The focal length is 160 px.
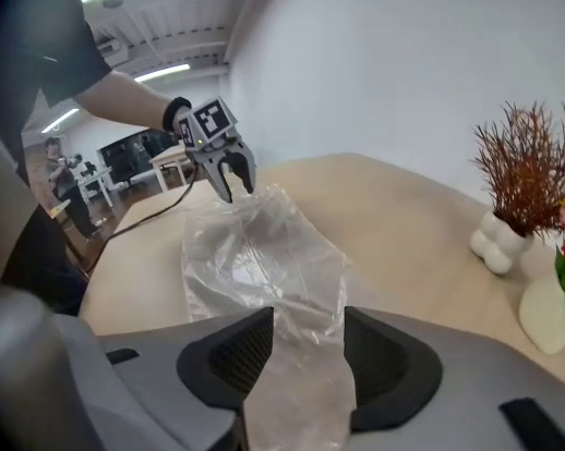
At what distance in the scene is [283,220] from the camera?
0.330 meters

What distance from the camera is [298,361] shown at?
134mm

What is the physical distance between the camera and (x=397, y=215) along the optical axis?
0.296 metres

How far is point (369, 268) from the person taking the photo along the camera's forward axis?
0.207 m

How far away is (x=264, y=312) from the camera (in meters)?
0.102

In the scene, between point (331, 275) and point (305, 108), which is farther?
point (305, 108)

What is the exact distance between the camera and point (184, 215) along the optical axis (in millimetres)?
404

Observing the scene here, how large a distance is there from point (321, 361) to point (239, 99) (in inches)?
152.32

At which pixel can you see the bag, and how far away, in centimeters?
(254, 259), 25.5 centimeters

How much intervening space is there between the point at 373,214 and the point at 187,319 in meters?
0.369

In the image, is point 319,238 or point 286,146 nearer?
point 319,238

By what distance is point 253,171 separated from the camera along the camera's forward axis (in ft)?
1.185

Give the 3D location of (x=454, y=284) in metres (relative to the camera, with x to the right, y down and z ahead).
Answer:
(0.238, 0.087, 0.149)

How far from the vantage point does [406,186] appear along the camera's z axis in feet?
1.335

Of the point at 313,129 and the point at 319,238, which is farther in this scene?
the point at 313,129

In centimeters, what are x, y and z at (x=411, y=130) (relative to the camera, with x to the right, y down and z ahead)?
(50.0, -38.9, 47.3)

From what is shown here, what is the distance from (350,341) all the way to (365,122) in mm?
916

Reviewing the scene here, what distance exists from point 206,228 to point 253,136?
8.946 feet
